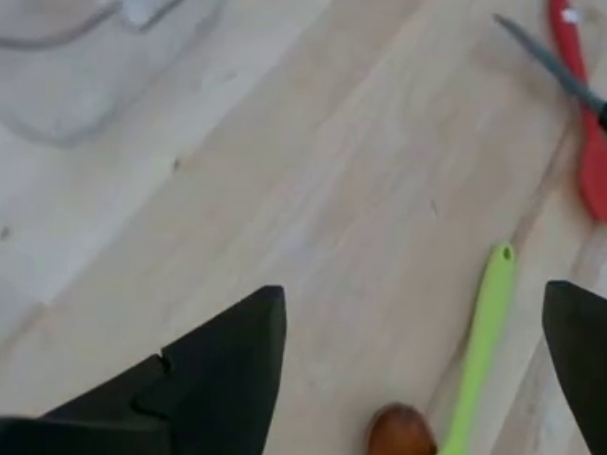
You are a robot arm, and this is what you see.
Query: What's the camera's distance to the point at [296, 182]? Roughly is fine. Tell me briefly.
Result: Around 12 inches.
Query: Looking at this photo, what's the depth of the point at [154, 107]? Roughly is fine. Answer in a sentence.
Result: I'd estimate 12 inches.
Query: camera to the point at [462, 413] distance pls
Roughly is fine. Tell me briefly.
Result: 11 inches, roughly.
